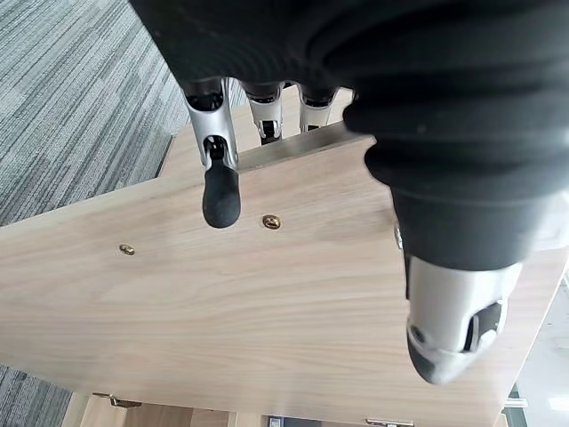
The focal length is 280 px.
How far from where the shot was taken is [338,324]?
0.713 ft

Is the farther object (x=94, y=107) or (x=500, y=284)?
(x=94, y=107)

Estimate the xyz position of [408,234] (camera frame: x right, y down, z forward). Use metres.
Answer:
(0.028, 0.002, 0.065)

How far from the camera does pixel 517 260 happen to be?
0.057m

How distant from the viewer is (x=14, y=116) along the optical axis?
62.2 centimetres

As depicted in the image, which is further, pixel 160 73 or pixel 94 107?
pixel 160 73

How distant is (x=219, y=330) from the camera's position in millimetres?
260

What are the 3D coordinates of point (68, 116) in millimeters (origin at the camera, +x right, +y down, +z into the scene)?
(-573, -288, 727)

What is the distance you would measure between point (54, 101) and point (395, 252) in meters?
0.912

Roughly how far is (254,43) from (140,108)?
1073mm

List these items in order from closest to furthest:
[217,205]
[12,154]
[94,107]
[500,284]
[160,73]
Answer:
[500,284], [217,205], [12,154], [94,107], [160,73]

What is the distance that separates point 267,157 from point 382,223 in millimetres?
61

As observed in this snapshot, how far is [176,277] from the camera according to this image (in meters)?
0.206

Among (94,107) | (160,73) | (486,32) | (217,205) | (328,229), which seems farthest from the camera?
(160,73)

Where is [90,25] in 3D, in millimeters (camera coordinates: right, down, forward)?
(-586, -593, 822)

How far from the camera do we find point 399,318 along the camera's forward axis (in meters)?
0.194

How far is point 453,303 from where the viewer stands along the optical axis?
6.5 centimetres

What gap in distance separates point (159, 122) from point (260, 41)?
1115 mm

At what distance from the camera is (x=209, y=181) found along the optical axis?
0.393 feet

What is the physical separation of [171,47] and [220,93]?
33mm

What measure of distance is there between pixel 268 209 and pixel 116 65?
103.9 cm

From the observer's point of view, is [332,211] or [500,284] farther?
[332,211]

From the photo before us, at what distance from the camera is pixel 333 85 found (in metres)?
0.066
